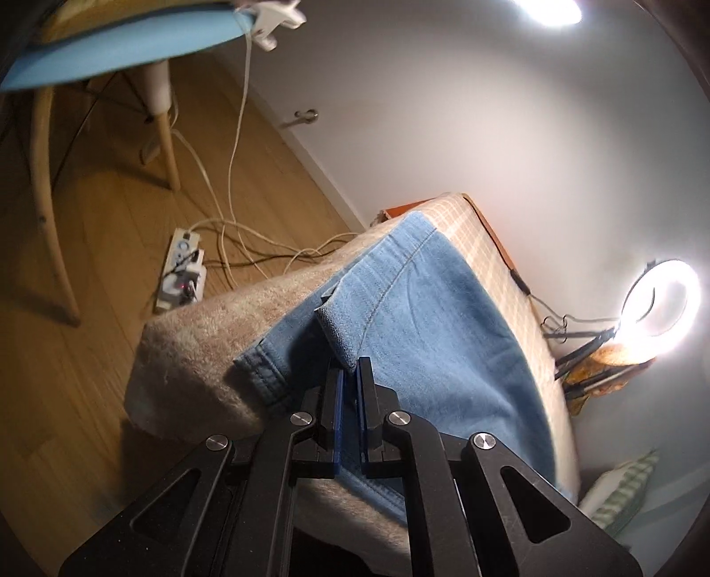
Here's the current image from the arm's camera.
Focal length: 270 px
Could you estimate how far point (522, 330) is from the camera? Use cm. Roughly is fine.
About 39 centimeters from the camera.
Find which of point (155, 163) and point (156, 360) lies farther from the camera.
Point (155, 163) is deeper.
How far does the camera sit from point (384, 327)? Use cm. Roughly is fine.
Its depth is about 15 centimeters.
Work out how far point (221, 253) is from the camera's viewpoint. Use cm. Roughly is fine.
Maybe 50 centimeters.
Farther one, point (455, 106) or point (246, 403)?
Point (455, 106) is the farther one.
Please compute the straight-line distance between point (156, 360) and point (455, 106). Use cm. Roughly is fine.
Approximately 70 centimeters.
